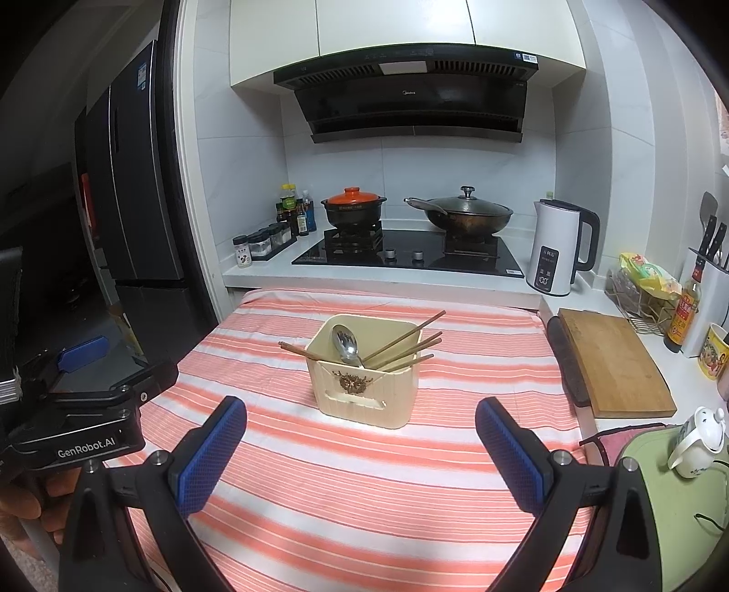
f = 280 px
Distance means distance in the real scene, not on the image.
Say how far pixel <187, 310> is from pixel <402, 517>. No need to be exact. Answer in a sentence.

Pixel <402, 517> lies at a distance from pixel <187, 310> of about 108 cm.

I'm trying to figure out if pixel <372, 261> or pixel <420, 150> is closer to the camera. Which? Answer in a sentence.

Between pixel <372, 261> and pixel <420, 150>, the one more in the foreground is pixel <372, 261>.

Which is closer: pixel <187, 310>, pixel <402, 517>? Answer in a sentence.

Depth-wise, of pixel <187, 310> and pixel <402, 517>, the nearer is pixel <402, 517>.

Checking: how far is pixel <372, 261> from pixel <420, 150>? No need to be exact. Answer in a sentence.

Pixel <420, 150> lies at a distance from pixel <372, 261> of about 61 cm.

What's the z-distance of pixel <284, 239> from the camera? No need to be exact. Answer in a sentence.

Relative to the camera, pixel <284, 239> sits at a depth of 114 cm.

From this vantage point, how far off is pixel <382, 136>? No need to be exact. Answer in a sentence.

The camera is separated from pixel <382, 136> by 106 cm.

